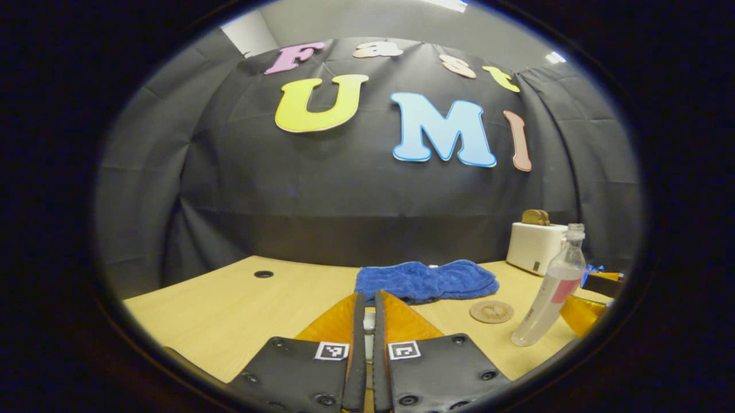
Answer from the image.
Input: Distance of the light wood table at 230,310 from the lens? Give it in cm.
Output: 23.8 centimeters
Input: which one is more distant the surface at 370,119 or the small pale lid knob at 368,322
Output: The surface at 370,119
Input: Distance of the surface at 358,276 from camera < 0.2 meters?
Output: No
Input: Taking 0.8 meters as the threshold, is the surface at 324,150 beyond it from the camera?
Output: No
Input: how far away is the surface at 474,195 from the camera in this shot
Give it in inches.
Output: 22.6 inches
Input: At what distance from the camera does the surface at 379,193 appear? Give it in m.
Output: 0.568 meters
